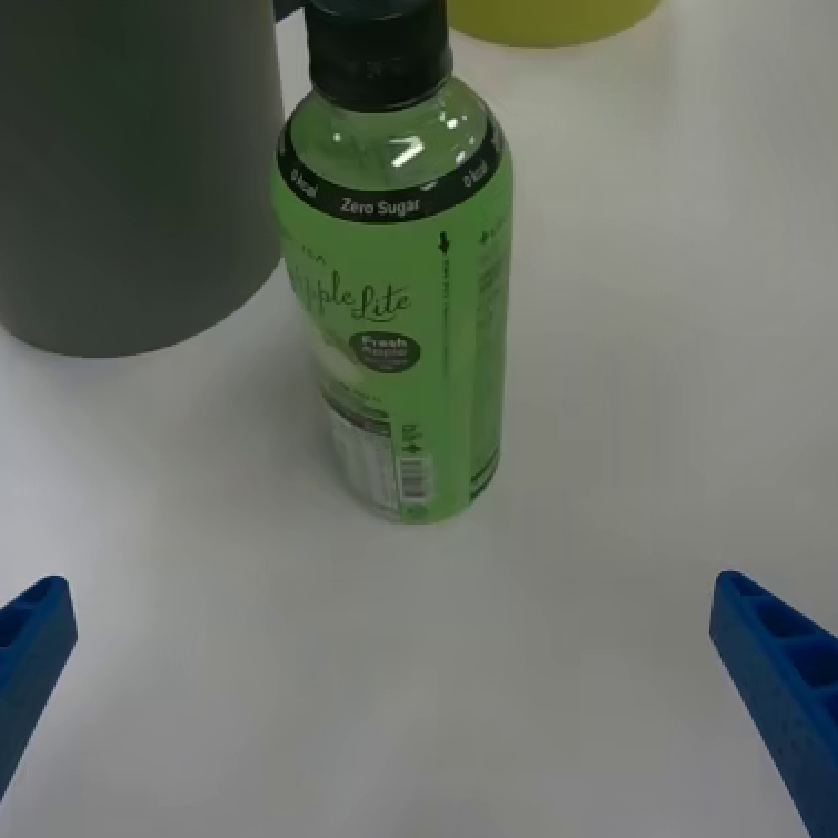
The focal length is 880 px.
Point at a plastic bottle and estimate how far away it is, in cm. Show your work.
Location: (398, 303)
Endpoints: (281, 234), (512, 234)
Apparent span = 512 − 281 = 231 px
Physical span ≈ 6.0 cm
Distance = focal length × physical span ÷ apparent span = 880 × 6.0 ÷ 231 = 22.9 cm
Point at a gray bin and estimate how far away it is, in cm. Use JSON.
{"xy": [56, 14], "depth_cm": 24.9}
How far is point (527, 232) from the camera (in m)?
0.42
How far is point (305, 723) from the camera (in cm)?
29.4
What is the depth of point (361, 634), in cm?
31.0
